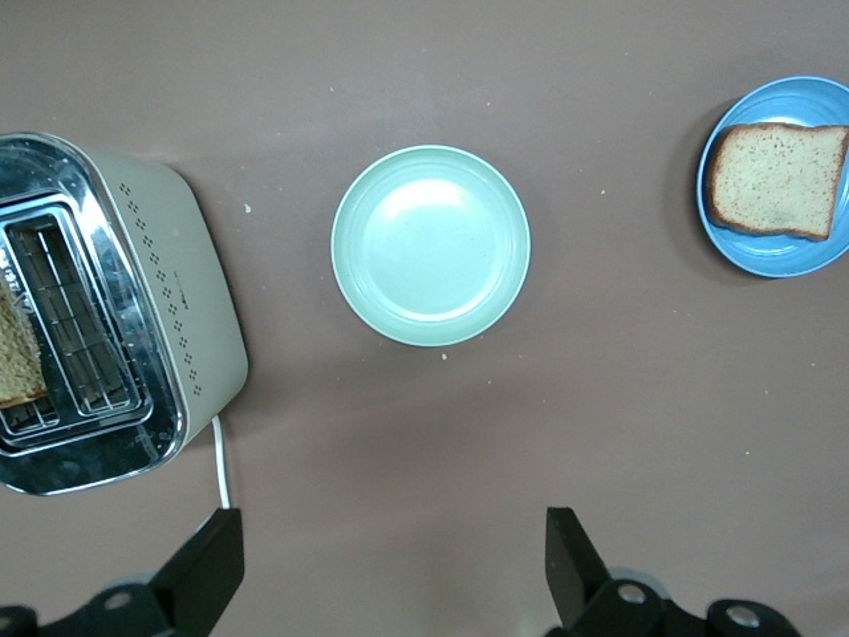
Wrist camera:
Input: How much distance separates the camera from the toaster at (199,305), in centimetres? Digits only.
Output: 43.7
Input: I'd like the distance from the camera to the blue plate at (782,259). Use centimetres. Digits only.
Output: 54.2
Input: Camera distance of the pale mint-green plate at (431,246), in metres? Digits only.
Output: 0.530
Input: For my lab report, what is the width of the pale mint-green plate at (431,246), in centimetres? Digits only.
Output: 19.9
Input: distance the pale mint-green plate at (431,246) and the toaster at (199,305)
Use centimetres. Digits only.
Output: 22.9
